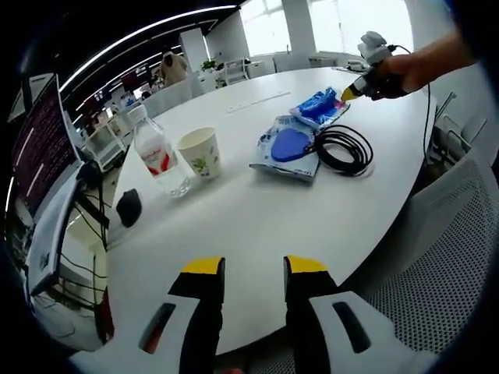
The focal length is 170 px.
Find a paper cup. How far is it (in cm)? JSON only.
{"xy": [200, 152], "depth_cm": 25.1}
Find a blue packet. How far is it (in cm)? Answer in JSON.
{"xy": [321, 106], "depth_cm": 31.7}
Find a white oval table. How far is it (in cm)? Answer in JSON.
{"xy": [257, 210], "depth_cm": 23.1}
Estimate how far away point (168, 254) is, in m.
0.203
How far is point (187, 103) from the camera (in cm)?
88.2
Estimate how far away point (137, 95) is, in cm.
229.4
